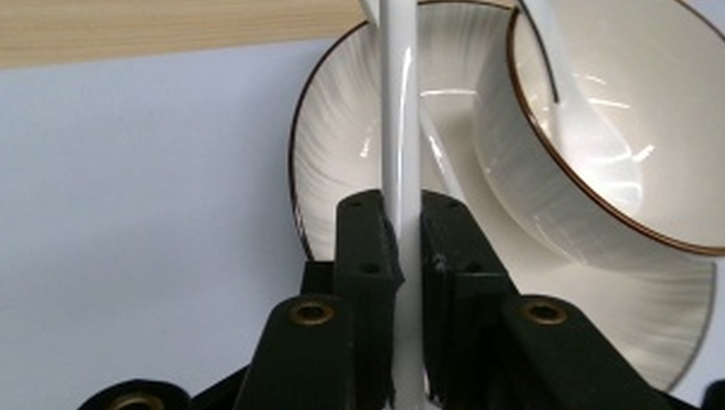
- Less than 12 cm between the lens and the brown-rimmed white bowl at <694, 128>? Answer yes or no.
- No.
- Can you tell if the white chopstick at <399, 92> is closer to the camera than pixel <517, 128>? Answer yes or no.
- Yes.
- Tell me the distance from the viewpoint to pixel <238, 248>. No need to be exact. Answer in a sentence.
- The camera sees pixel <238, 248> at a depth of 19 cm.
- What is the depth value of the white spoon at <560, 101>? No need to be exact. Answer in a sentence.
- The white spoon at <560, 101> lies at roughly 19 cm from the camera.
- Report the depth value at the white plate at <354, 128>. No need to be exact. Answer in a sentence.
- From the lens, the white plate at <354, 128> is about 21 cm away.
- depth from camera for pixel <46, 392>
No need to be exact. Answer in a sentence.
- Pixel <46, 392> appears at a camera distance of 16 cm.
